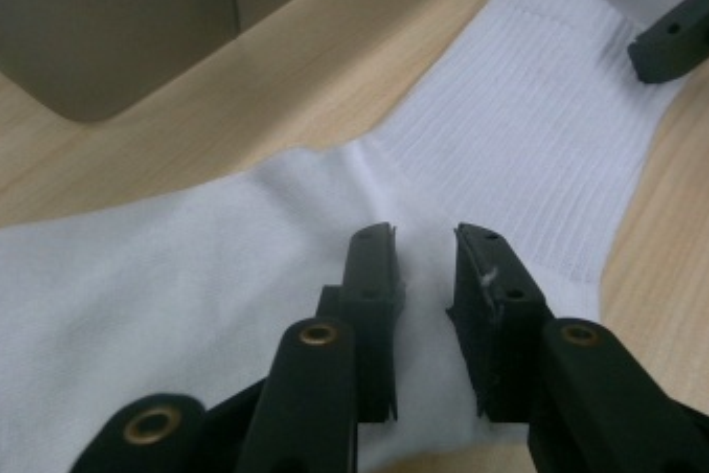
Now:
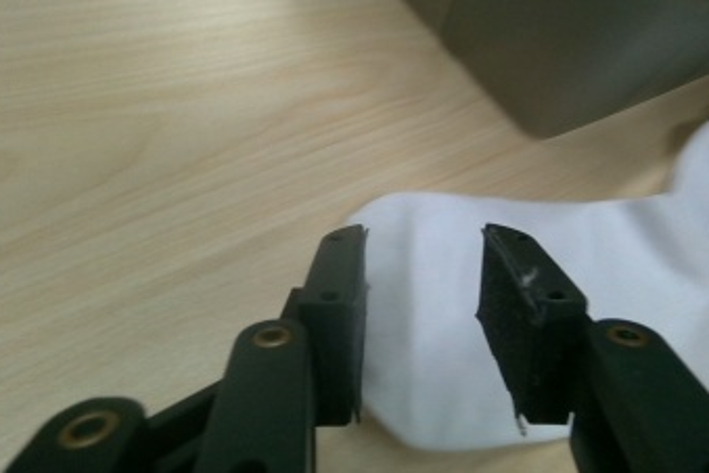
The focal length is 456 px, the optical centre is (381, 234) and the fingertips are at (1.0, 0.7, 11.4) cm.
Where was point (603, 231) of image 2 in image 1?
[225, 217]
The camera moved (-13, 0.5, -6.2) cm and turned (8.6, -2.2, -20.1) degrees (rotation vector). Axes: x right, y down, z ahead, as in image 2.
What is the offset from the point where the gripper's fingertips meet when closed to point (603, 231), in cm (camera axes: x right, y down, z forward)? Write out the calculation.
In image 1: (225, 217)
Lens distortion: small
With the camera's turn undone = (225, 217) rotated by (-8.6, 2.2, 20.1) degrees = (248, 235)
Parallax in x = 248 - 603 = -355 px
Pixels from centre = 248 - 381 = -133 px
Depth = (focal length * move right - pixels from centre * move ahead) / parallax = (456 * (-13) - (-133) * (-6.2)) / (-355) = (-5928 - 824.6) / (-355) = -6752.6 / (-355) = 19.0 cm
Right of the camera = (x - centre x) * depth / focal length = (603 - 381) * 19.0 / 456 = 9.2 cm
Down from the camera = (y - centre y) * depth / focal length = (231 - 234) * 19.0 / 456 = -0.1 cm
Offset = (right, down, depth) - fingertips = (9.2, -0.1, 19.0) - (1.0, 0.7, 11.4) = (8.2, -0.8, 7.6) cm
Between the fingers? no
